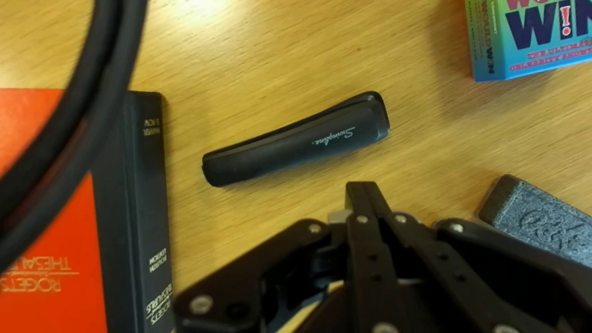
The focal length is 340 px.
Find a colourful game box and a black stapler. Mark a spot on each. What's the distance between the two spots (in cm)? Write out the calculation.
Colourful game box: pixel (527, 42), depth ≈ 25.6 cm
Black stapler: pixel (296, 141), depth ≈ 27.0 cm
Gap across the image ≈ 18.9 cm
Depth gap = 27.0 - 25.6 = 1.4 cm
Straight-line distance = √(gap across the image² + depth gap²) = √(18.9² + 1.4²) = 19.0 cm
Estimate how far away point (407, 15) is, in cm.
29.8
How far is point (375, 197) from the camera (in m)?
0.149
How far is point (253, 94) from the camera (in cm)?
30.7
